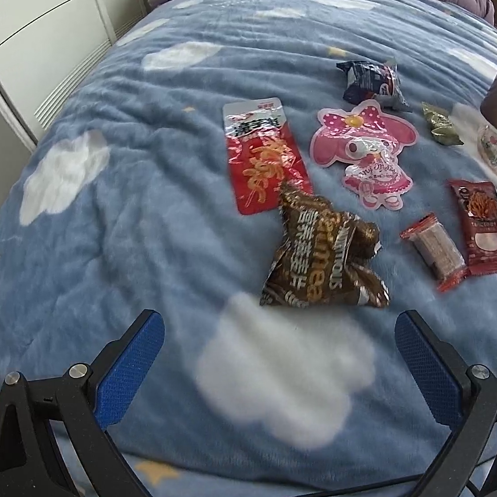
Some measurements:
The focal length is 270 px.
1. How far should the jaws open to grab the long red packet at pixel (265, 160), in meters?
0.064 m
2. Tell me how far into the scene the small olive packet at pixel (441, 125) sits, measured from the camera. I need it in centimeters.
22.7 cm
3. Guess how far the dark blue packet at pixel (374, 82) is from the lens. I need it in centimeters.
24.4 cm
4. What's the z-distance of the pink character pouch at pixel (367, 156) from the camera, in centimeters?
22.2 cm
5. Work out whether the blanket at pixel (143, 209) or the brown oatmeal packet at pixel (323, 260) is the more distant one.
the blanket
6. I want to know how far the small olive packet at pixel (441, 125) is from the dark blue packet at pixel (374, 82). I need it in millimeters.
83 mm
